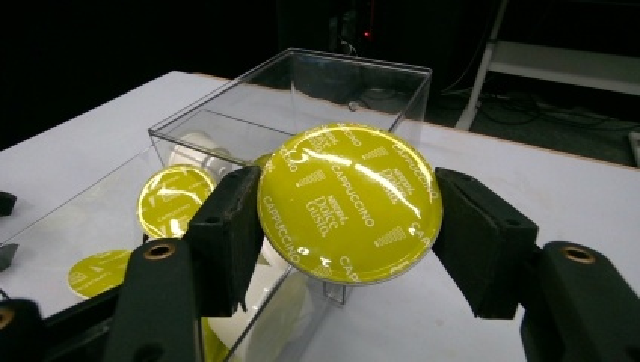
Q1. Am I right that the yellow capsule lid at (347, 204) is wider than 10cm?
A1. nope

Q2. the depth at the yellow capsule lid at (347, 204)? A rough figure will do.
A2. That's 8cm.

